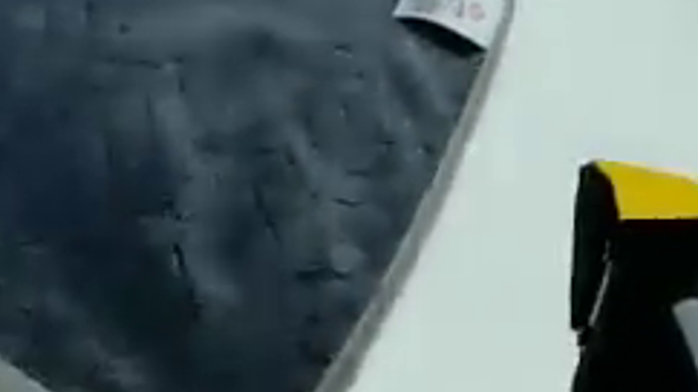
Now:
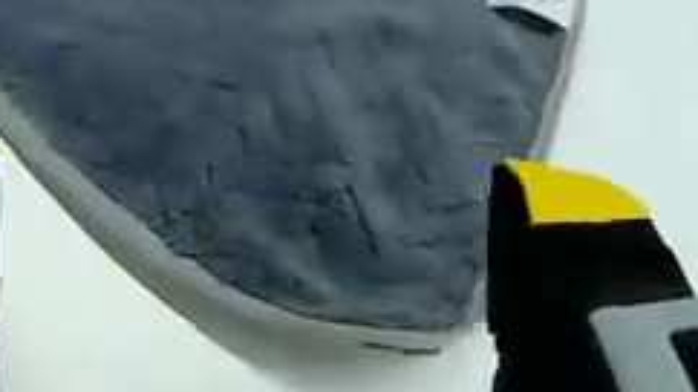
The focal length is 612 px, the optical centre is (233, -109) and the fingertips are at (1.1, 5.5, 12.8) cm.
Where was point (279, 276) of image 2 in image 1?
[70, 358]
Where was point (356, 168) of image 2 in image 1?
[189, 223]
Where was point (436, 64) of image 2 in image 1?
[316, 91]
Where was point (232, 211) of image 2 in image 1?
[27, 272]
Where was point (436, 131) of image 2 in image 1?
[300, 177]
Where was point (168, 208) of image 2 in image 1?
out of view
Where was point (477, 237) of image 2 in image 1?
[327, 314]
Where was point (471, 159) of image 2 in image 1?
[338, 215]
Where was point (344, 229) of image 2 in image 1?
[164, 300]
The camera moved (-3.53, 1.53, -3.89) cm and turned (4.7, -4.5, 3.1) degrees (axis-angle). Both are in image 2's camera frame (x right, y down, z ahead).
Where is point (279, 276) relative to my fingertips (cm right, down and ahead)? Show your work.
In image 1: (70, 358)
Lens distortion: too large to triangulate
Estimated depth ≈ 14.0 cm
Right of the camera ≈ 1.2 cm
Down from the camera ≈ 10.3 cm
Offset = (right, down, depth) − fingertips = (1.2, 10.3, 14.0) − (1.1, 5.5, 12.8) = (0.1, 4.8, 1.2) cm
If I closed now, would that point be between the fingertips? no
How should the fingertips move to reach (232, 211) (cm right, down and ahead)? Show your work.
In image 1: (27, 272)
Lens distortion: too large to triangulate
Estimated depth ≈ 15.6 cm
Right of the camera ≈ 0.0 cm
Down from the camera ≈ 9.1 cm
Offset = (right, down, depth) − fingertips = (0.0, 9.1, 15.6) − (1.1, 5.5, 12.8) = (-1.1, 3.6, 2.8) cm
If I closed now, would that point be between the fingertips? no
